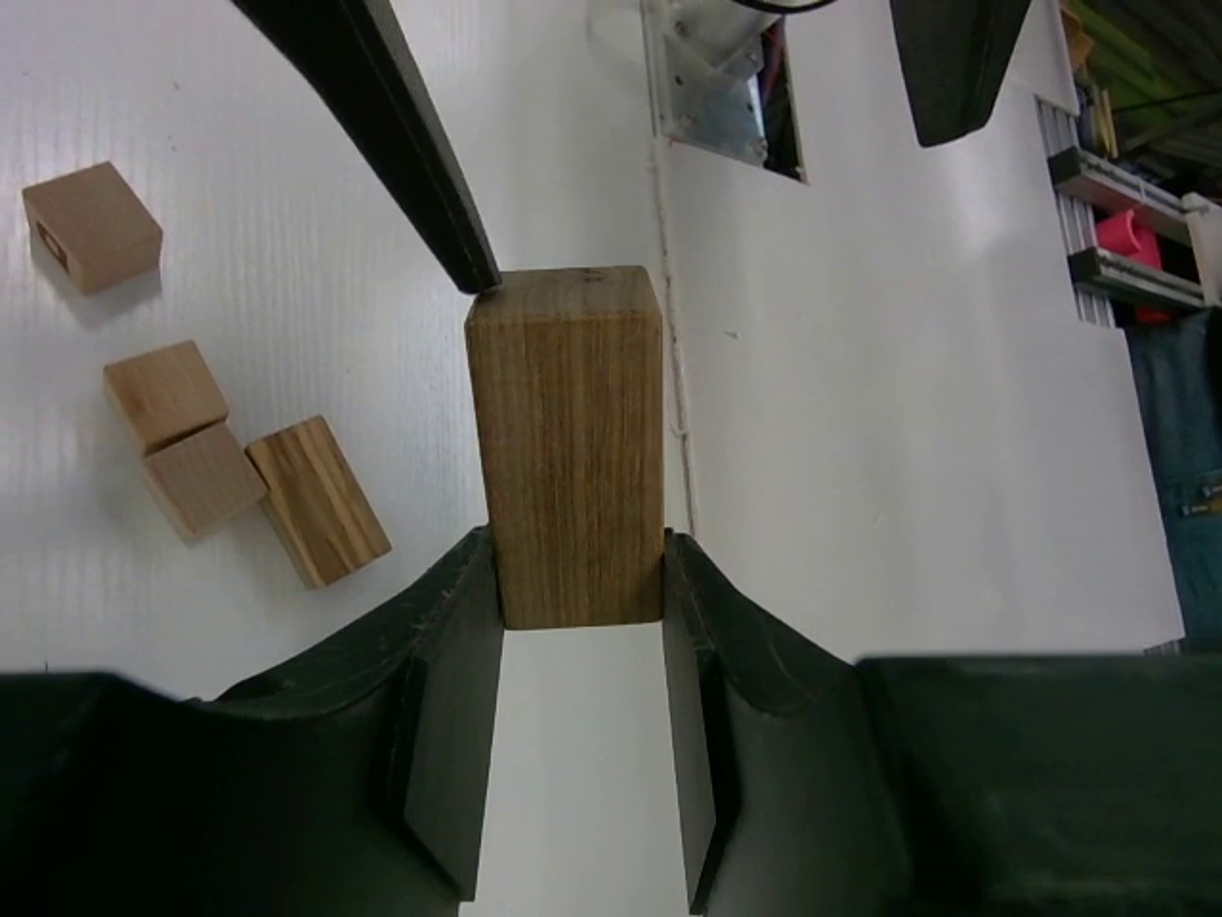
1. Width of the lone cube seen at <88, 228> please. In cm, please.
Best guess: 3.5 centimeters.
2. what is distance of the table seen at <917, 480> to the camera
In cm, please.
I'd estimate 52.6 centimeters.
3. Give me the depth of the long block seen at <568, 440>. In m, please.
0.121 meters from the camera.
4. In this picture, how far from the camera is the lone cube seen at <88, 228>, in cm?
It's 25.5 centimeters away.
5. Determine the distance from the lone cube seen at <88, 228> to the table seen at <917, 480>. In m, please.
About 0.487 meters.
